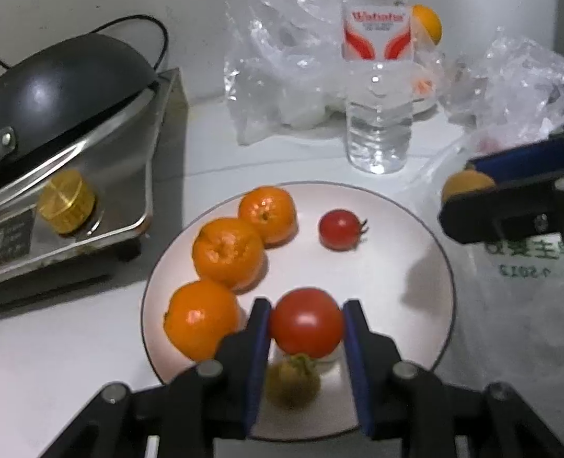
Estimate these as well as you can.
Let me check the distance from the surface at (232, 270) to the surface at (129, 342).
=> ~9.3 centimetres
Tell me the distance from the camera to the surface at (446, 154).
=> Close to 22.6 centimetres.
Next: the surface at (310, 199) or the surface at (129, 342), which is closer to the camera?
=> That would be the surface at (129, 342).
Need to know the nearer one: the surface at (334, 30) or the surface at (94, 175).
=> The surface at (94, 175) is closest.
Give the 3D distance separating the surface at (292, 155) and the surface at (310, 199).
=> Roughly 12.1 centimetres.
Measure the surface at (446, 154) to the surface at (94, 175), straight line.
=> About 27.1 centimetres.
